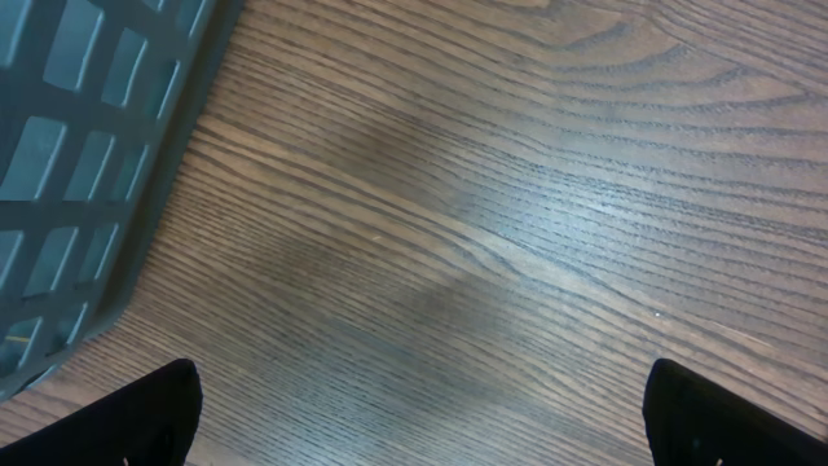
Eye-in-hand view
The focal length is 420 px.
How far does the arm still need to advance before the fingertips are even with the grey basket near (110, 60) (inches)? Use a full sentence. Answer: Ignoring sideways offset, the grey basket is ahead of the fingertips along the gripper's pointing direction by 3.0 inches.
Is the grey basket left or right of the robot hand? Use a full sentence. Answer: To grasp the grey basket, the jaws have to slide left.
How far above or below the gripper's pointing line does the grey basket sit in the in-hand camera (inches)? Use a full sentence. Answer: The TCP, moving up or down in the tool frame to center on the grey basket, needs to go 2.5 inches up.
